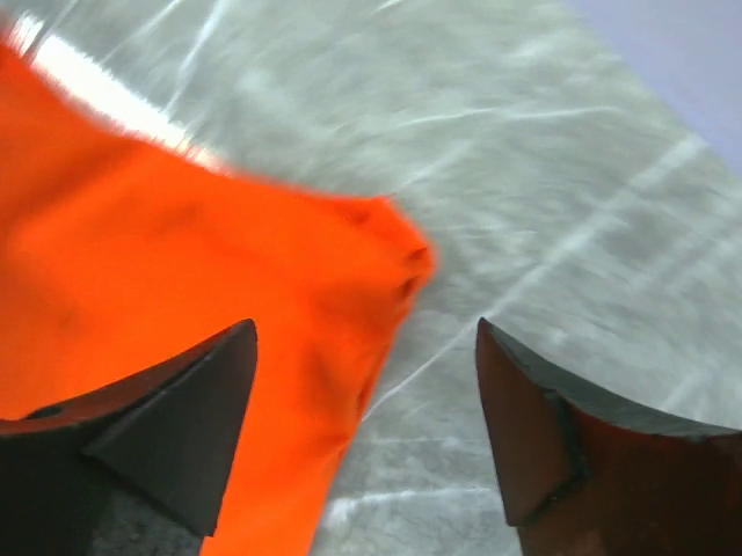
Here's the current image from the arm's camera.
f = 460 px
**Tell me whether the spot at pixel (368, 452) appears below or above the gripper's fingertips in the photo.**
Below.

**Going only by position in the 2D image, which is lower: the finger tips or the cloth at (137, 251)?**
The finger tips.

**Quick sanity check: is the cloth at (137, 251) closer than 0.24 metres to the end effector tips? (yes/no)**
Yes.

